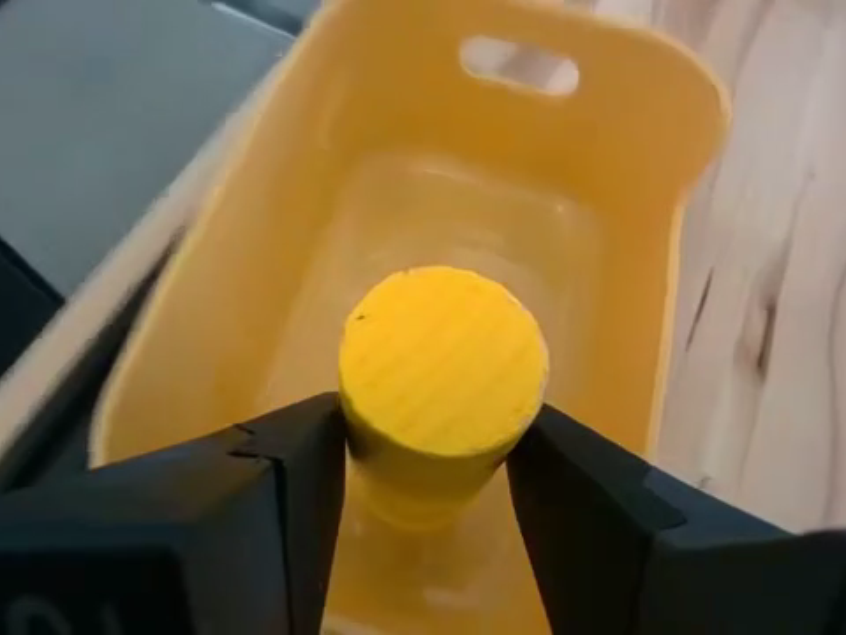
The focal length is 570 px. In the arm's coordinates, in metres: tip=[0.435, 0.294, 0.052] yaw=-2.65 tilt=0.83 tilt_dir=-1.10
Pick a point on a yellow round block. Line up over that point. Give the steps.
Yellow round block: pixel (441, 374)
Where the gripper would land: (425, 423)
Offset right in the picture ≈ -0.001 m
Offset up in the picture ≈ -0.005 m, after correcting for the viewing angle (in raw pixels, the point is above the landing spot)
Picture right, in the arm's axes = (cos(yaw), sin(yaw)) = (cos(-2.65), sin(-2.65)) = (-0.882, -0.472)
Picture up, in the arm's axes = (-sin(yaw), cos(yaw)) = (0.472, -0.882)
Move = offset right × picture right + offset up × picture up = -0.001 × (-0.882, -0.472) + (-0.005) × (0.472, -0.882) = (-0.001, 0.005) m
New position = tip + move = (0.435, 0.294) + (-0.001, 0.005) = (0.434, 0.299) m
Length of the move = √((-0.001)² + 0.005²) = 0.005 m
Lined up already (within 0.02 m)? 0.005 < 0.02, so yes
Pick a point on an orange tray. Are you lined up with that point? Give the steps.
Orange tray: pixel (631, 212)
Where the gripper would land: (425, 423)
Offset right in the picture ≈ 0.061 m
Offset up in the picture ≈ 0.065 m
Picture right, in the arm's axes = (cos(yaw), sin(yaw)) = (cos(-2.65), sin(-2.65)) = (-0.882, -0.472)
Picture up, in the arm's axes = (-sin(yaw), cos(yaw)) = (0.472, -0.882)
Move = offset right × picture right + offset up × picture up = 0.061 × (-0.882, -0.472) + 0.065 × (0.472, -0.882) = (-0.023, -0.086) m
New position = tip + move = (0.435, 0.294) + (-0.023, -0.086) = (0.412, 0.208) m
Length of the move = √((-0.023)² + (-0.086)²) = 0.089 m
Lined up (within 0.02 m)? 0.089 ≥ 0.02, so no
